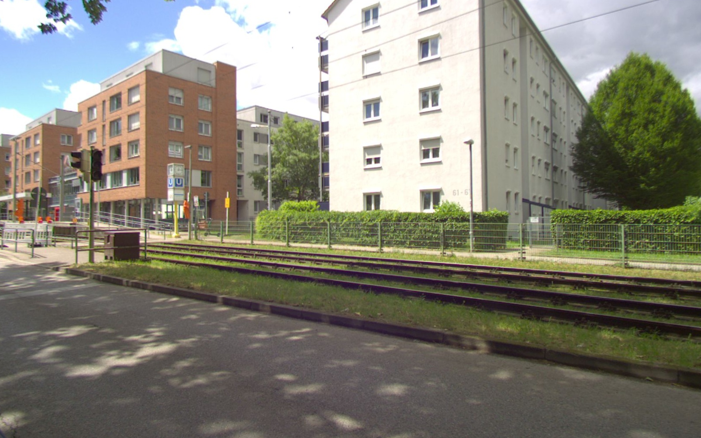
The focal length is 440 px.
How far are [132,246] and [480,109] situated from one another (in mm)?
17518

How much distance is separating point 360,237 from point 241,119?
143 feet

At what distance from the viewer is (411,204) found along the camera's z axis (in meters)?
24.6

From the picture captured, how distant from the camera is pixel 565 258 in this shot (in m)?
13.0

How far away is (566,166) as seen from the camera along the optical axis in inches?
1666

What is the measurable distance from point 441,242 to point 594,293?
8256mm

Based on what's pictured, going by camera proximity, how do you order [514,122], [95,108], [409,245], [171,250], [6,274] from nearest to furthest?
1. [6,274]
2. [409,245]
3. [171,250]
4. [514,122]
5. [95,108]

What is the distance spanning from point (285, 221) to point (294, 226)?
2.25 m

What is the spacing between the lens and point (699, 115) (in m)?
31.8

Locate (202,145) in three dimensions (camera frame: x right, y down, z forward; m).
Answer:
(-16.54, -7.96, 47.30)

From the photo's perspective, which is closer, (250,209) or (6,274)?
(6,274)

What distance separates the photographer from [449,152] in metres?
23.3

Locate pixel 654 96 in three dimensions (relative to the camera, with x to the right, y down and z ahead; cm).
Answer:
(2131, -839, 3166)

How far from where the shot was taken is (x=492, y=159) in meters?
23.8

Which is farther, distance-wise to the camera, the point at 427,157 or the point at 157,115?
the point at 157,115

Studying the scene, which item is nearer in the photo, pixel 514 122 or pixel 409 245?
pixel 409 245

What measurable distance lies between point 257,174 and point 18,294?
40.0 metres

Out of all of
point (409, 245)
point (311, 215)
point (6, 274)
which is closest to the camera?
point (6, 274)

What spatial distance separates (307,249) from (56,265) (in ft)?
28.6

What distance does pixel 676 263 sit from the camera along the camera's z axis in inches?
426

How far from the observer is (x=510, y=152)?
26789 millimetres

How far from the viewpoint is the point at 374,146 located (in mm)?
25967

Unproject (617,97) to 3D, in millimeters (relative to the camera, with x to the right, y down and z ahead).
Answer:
(19661, -8715, 33097)
